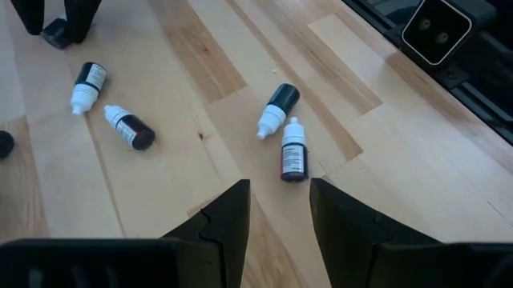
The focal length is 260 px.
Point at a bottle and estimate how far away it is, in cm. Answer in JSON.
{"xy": [132, 129], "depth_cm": 18.8}
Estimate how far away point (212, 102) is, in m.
0.22
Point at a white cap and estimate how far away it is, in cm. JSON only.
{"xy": [273, 116], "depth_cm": 19.2}
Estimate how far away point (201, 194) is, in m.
0.18
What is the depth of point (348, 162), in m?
0.19
